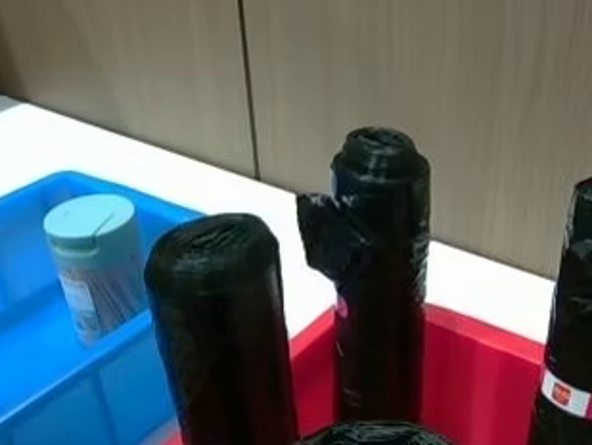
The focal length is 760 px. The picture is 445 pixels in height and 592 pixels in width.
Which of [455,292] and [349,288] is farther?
[455,292]

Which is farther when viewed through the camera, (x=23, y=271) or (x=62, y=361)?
(x=23, y=271)

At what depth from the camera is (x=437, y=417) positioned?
0.365 metres

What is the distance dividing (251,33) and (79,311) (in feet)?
0.850

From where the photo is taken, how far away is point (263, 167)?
634 mm

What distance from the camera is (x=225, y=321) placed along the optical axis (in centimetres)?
22.3

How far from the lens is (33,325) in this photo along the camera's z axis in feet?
1.572

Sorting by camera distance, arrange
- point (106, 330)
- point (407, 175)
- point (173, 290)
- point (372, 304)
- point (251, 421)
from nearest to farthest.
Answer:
point (173, 290), point (251, 421), point (407, 175), point (372, 304), point (106, 330)

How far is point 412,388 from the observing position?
13.19 inches

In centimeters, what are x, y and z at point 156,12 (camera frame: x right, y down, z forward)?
(-11.3, -17.0, 63.8)

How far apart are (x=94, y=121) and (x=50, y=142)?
5.1 cm

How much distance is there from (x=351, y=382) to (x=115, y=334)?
0.111 metres

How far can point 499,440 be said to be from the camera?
13.55 inches

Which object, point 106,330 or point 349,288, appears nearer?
point 349,288

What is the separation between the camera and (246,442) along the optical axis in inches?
9.66

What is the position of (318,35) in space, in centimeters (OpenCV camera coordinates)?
(1.7, -13.0, 53.9)

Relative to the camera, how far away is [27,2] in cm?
74.7

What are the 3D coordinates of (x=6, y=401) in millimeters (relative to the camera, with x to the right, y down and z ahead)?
(-162, 101, 425)

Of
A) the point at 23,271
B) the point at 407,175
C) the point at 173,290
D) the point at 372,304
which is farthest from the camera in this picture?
the point at 23,271

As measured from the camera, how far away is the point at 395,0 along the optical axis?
48.6 centimetres

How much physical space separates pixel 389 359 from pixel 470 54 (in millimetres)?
227

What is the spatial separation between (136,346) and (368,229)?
0.137 metres

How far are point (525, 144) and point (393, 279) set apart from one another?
20.8cm
